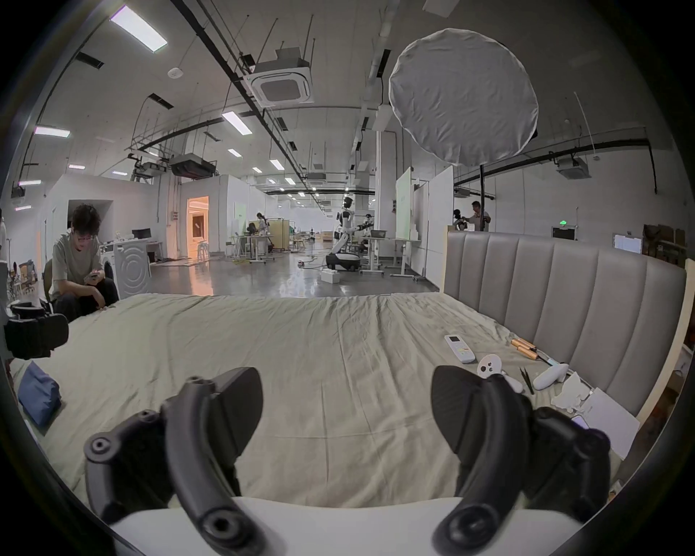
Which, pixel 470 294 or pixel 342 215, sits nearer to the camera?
pixel 470 294

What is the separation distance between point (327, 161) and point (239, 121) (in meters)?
4.381

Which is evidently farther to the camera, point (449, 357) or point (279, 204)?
point (279, 204)

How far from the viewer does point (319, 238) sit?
6.893 metres

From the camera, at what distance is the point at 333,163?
7167 mm

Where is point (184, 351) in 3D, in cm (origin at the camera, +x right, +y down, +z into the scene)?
(-47.0, 20.9, 44.3)

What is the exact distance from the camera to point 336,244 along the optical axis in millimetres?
4236

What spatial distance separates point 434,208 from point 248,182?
7.167 metres

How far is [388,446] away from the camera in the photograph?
0.253 meters

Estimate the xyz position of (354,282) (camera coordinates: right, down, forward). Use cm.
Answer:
(11.1, 7.5, 338.3)

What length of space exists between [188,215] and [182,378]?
805.7cm

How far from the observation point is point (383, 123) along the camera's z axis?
379.7 cm

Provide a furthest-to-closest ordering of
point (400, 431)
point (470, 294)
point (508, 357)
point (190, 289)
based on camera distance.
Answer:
point (190, 289), point (470, 294), point (508, 357), point (400, 431)

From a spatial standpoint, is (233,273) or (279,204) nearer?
(233,273)

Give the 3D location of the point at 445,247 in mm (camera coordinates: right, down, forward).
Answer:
(535, -167, 1034)

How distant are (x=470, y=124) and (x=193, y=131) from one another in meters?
7.943

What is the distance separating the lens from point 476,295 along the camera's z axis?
0.781 meters

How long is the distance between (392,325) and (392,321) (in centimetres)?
3.6

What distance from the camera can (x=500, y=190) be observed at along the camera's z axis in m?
6.215

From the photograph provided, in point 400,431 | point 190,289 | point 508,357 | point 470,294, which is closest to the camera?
point 400,431

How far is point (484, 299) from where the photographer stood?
73.3 centimetres

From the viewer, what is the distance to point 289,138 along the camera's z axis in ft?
20.090

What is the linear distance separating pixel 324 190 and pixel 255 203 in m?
2.749
